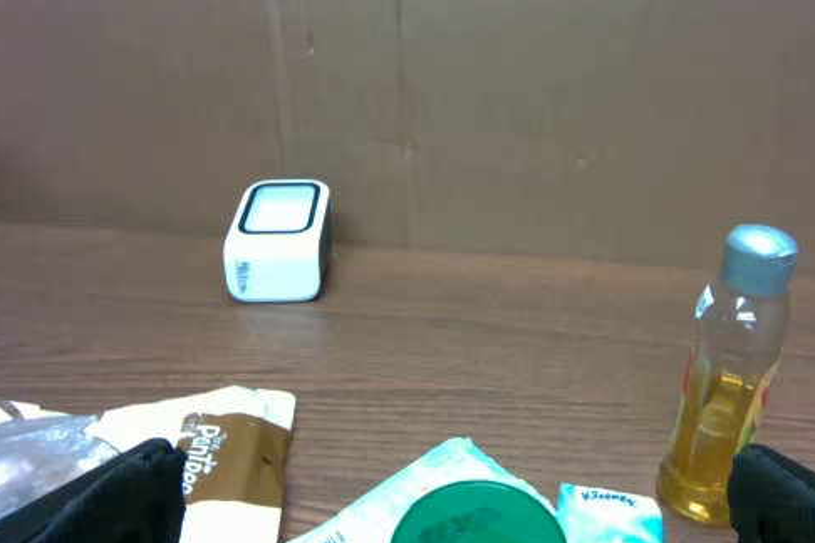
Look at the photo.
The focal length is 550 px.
The green-lidded jar near <477, 530> is at a depth of 7.4 inches.
Moving straight along its axis, the tool tip reaches the level of the packet near <611, 522> after 4.8 inches.
With the gripper as reference, the packet near <611, 522> sits to the right.
In the plane perpendicular to the gripper's axis, the tool must move to align with the green-lidded jar near <477, 530> by 0.1 inches to the right and 3.5 inches down.
